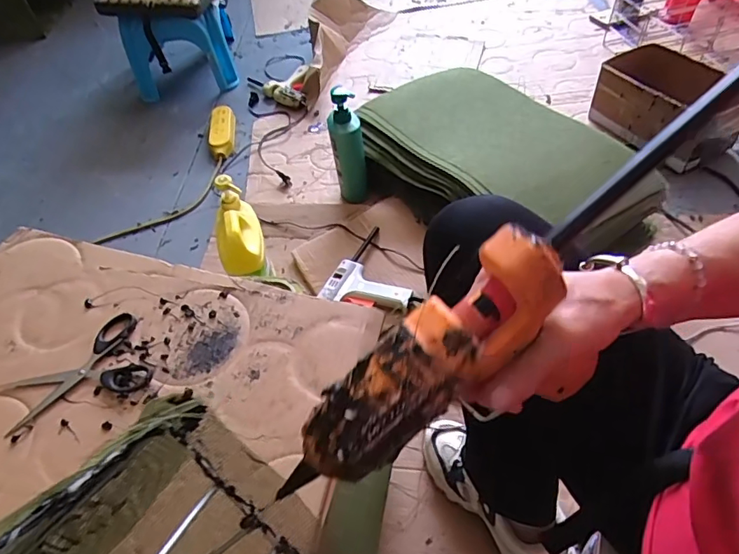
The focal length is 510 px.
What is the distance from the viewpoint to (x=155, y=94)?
1.441m

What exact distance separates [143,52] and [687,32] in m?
1.488

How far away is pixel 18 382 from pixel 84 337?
0.072m

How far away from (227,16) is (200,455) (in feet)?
5.449

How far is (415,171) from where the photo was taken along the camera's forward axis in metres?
1.005

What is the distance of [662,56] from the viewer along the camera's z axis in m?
1.156

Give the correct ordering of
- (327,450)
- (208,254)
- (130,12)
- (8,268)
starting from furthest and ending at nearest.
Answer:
(130,12) → (208,254) → (8,268) → (327,450)

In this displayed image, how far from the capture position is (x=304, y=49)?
1.534 m

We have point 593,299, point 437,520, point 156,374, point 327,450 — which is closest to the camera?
point 327,450

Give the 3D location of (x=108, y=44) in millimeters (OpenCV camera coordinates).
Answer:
(-872, -776, 1692)

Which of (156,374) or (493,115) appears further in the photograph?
(493,115)

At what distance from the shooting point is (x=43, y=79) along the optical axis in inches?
62.53

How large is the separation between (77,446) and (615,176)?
90.0 centimetres

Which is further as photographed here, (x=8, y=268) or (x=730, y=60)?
(x=730, y=60)

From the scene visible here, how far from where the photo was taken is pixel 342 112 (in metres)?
0.983

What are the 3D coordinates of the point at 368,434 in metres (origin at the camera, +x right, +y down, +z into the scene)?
(0.000, 0.078, 0.251)

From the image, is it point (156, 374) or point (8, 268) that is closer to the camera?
point (156, 374)

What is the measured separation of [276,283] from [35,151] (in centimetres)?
112.1

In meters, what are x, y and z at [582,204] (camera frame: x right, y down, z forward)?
(0.380, -0.128, 0.902)

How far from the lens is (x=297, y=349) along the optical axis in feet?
1.704

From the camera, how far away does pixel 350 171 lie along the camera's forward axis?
107.1cm

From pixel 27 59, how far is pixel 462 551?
75.76 inches

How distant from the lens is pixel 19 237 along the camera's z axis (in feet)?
2.140
